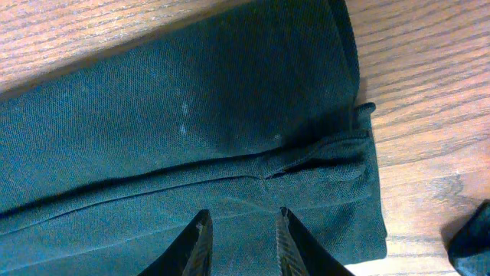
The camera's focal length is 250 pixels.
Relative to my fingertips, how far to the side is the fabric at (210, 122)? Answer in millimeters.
Left 17 mm
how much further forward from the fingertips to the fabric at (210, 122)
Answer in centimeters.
~5.1 cm
